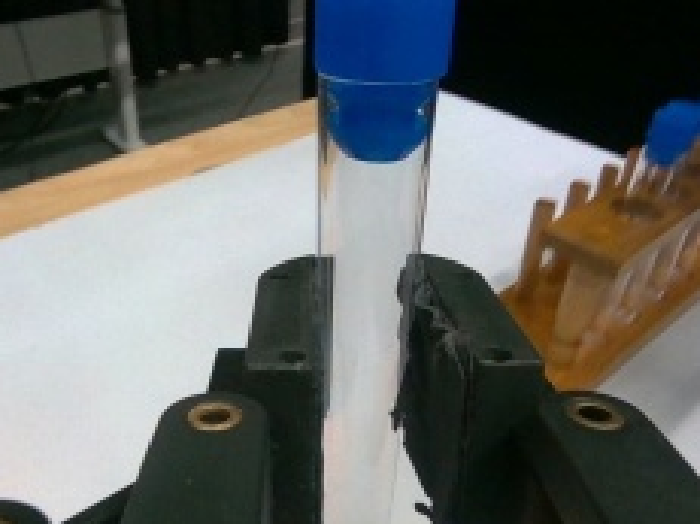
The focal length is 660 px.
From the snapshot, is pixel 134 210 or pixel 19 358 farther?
pixel 134 210

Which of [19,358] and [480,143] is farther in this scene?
[480,143]

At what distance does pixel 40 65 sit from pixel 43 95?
501mm

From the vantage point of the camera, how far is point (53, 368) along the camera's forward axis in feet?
1.000

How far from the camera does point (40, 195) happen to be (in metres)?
0.477

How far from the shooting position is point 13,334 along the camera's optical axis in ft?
1.053

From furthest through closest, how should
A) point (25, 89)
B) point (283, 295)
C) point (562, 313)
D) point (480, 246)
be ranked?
1. point (25, 89)
2. point (480, 246)
3. point (562, 313)
4. point (283, 295)

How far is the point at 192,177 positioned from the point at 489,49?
88.0 cm

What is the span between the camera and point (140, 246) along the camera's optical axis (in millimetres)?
395

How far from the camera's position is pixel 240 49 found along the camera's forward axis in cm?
257.7

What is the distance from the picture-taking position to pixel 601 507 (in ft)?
0.193

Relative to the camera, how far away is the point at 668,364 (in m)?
0.341

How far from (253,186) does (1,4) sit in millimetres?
1675

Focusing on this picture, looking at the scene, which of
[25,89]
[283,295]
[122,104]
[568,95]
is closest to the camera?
[283,295]

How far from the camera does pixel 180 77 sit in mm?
2444

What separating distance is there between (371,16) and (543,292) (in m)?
0.304

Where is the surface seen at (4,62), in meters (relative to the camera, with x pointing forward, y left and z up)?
(1.598, 0.860, 0.499)

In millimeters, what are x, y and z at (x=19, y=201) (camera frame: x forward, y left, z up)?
(467, 242, 45)

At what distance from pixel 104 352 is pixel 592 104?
96.5cm

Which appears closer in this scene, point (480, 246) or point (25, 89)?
point (480, 246)

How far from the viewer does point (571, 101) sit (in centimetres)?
111.1

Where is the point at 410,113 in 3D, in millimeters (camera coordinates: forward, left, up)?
(69, -6, 15)

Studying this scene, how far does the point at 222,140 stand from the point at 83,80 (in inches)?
72.56
